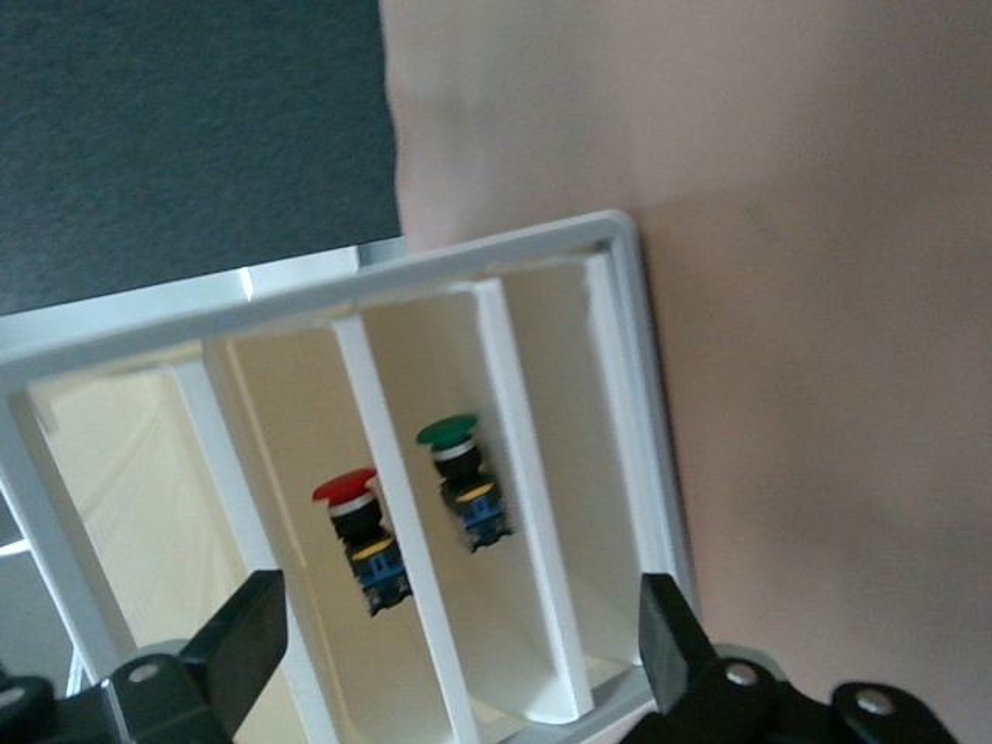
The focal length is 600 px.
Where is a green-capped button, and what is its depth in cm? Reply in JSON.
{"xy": [453, 430], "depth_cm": 35.5}
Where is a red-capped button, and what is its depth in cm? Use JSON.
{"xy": [349, 487], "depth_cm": 34.4}
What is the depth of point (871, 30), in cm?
18.6
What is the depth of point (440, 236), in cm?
60.2
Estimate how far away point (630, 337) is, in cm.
32.4
